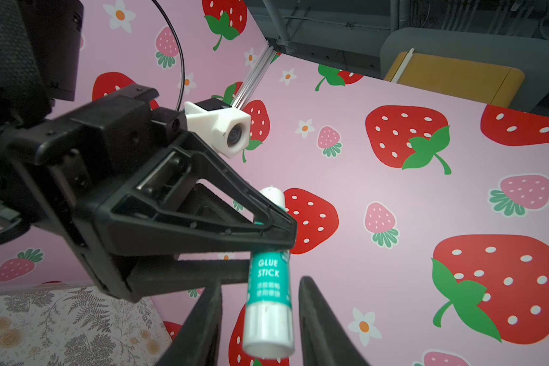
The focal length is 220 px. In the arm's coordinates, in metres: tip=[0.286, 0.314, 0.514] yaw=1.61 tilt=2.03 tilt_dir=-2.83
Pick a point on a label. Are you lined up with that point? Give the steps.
Label: at (270, 278)
Spot straight below the gripper: (260, 291)
Gap right in the image ~ 0.001 m
Gap up in the image ~ 0.001 m
Image right, in the arm's axes = (cos(yaw), sin(yaw)) = (cos(1.61), sin(1.61)) = (-0.039, 0.999)
Image up, in the arm's axes = (-sin(yaw), cos(yaw)) = (-0.999, -0.039)
Move = gap right * image right + gap up * image up = 0.001 * (-0.039, 0.999) + 0.001 * (-0.999, -0.039) = (-0.001, 0.001) m
Goal = tip + move = (0.286, 0.314) + (-0.001, 0.001) = (0.285, 0.315) m
Length of the move = sqrt((-0.001)**2 + 0.001**2) = 0.001 m
Lined up (within 0.02 m)? 0.001 < 0.02, so yes
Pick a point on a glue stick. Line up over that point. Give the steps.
Glue stick: at (268, 327)
Spot straight below the gripper: (260, 291)
Gap right in the image ~ 0.007 m
Gap up in the image ~ -0.010 m
Image right, in the arm's axes = (cos(yaw), sin(yaw)) = (cos(1.61), sin(1.61)) = (-0.039, 0.999)
Image up, in the arm's axes = (-sin(yaw), cos(yaw)) = (-0.999, -0.039)
Move = gap right * image right + gap up * image up = 0.007 * (-0.039, 0.999) + (-0.010) * (-0.999, -0.039) = (0.010, 0.007) m
Goal = tip + move = (0.286, 0.314) + (0.010, 0.007) = (0.296, 0.321) m
Length of the move = sqrt(0.010**2 + 0.007**2) = 0.012 m
Already lined up (within 0.02 m)? 0.012 < 0.02, so yes
